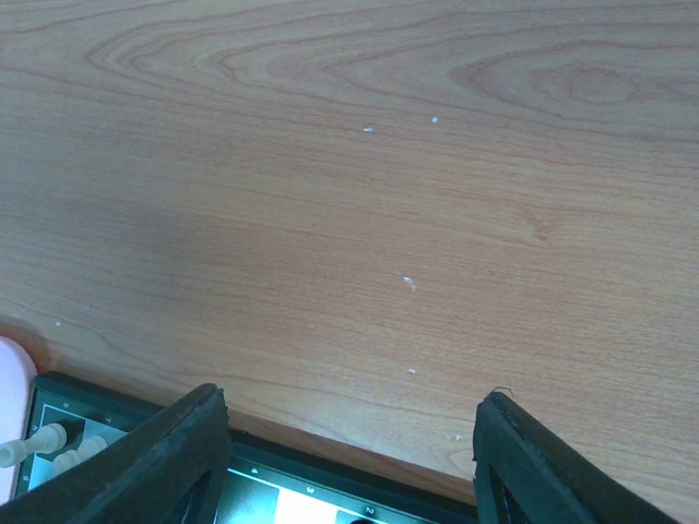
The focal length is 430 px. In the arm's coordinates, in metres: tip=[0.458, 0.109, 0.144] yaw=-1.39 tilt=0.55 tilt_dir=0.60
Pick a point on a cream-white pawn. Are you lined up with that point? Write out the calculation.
Cream-white pawn: at (49, 439)
Going straight down, the gripper lands at: (418, 339)
Offset right in the image ≈ -0.211 m
Offset up in the image ≈ -0.064 m
Image right, in the arm's axes = (cos(yaw), sin(yaw)) = (cos(-1.39), sin(-1.39)) = (0.180, -0.984)
Image up, in the arm's axes = (-sin(yaw), cos(yaw)) = (0.984, 0.180)
Move = offset right × image right + offset up × image up = -0.211 × (0.180, -0.984) + (-0.064) × (0.984, 0.180) = (-0.101, 0.196) m
New position = tip + move = (0.458, 0.109) + (-0.101, 0.196) = (0.357, 0.305) m
Length of the move = √((-0.101)² + 0.196²) = 0.220 m
Lined up (within 0.02 m)? 0.220 ≥ 0.02, so no
